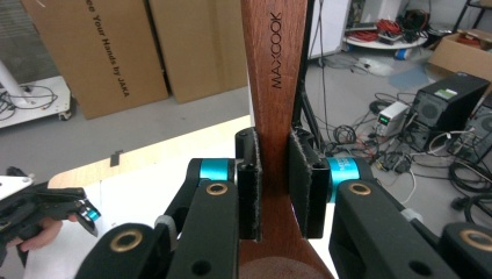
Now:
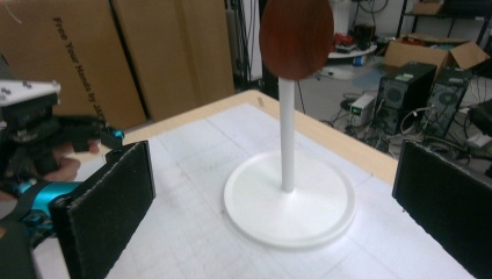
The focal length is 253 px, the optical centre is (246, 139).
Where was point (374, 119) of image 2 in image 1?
[401, 132]
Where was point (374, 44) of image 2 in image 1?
[424, 36]
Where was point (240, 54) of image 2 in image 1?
hidden
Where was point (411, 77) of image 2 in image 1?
[454, 94]
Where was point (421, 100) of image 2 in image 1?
[460, 120]
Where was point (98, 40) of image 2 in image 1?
[124, 13]
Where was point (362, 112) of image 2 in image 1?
[390, 122]
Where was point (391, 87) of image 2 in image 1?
[428, 102]
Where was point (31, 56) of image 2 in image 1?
[60, 27]
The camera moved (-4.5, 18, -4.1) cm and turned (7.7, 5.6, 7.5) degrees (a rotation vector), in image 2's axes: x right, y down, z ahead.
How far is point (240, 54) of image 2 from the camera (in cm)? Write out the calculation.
Match in image 1: hidden, so can't triangulate
Estimated depth ≈ 222.8 cm
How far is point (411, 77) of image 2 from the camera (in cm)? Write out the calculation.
Match in image 1: (454, 94)
Lens distortion: small
With the camera's turn undone = (454, 94) rotated by (-7.7, -5.6, -7.5) degrees = (407, 108)
Parallax in y = 108 - 77 = 31 px
Pixels from centre = 108 - 139 = -31 px
Depth = (focal length · move down - pixels from centre · move ahead) / parallax = (253 · 18 - (-31) · (-4.1)) / 31 = (4554 - 127.1) / 31 = 4426.9 / 31 = 142.8 cm
